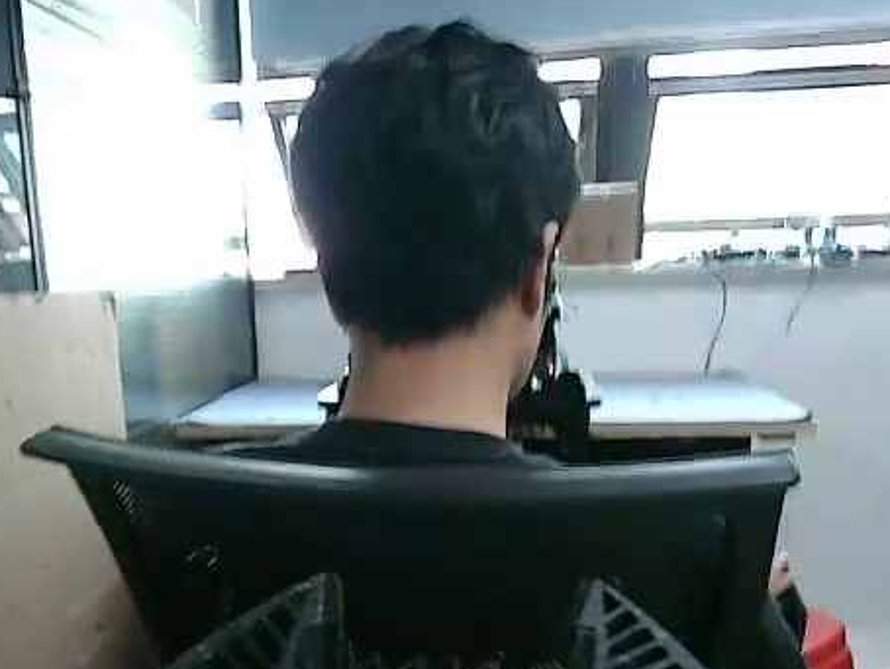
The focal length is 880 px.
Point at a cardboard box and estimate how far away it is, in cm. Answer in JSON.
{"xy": [600, 236], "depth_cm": 200.4}
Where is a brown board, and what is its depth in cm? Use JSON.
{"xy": [12, 365], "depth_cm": 117.3}
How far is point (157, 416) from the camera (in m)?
1.632
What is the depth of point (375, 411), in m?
0.604
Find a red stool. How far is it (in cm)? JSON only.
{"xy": [826, 654], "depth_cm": 143.5}
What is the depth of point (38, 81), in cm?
124.9
